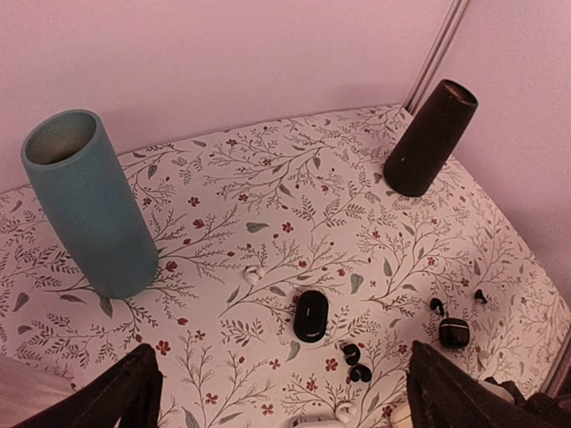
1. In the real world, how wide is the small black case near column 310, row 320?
about 3.7 centimeters
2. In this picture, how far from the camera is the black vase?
about 46.9 centimeters
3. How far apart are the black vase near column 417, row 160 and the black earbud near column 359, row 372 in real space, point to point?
about 34.1 centimeters
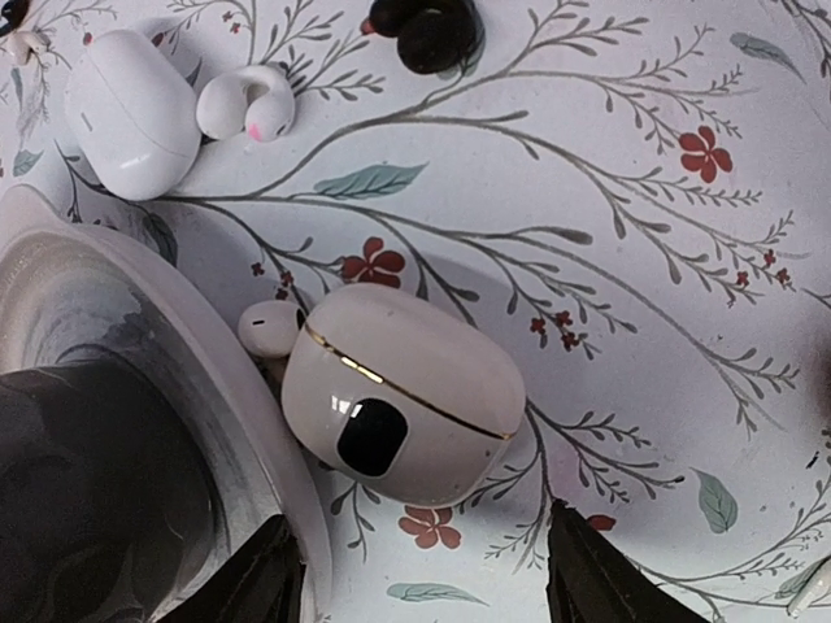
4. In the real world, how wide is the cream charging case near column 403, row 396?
about 5.1 centimeters
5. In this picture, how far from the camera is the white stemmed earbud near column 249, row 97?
about 10.5 centimeters
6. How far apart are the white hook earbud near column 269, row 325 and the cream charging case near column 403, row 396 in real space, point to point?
about 4.0 centimeters
